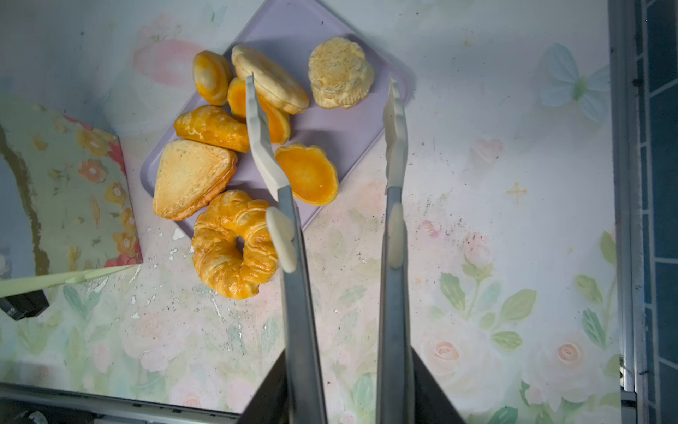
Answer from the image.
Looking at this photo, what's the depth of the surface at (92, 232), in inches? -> around 12.8 in
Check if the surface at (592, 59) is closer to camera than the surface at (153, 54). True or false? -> true
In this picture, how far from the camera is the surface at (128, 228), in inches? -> around 14.9 in
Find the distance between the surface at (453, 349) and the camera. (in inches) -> around 12.8 in
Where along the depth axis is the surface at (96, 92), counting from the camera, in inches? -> around 16.3 in
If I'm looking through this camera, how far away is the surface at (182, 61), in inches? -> around 15.6 in
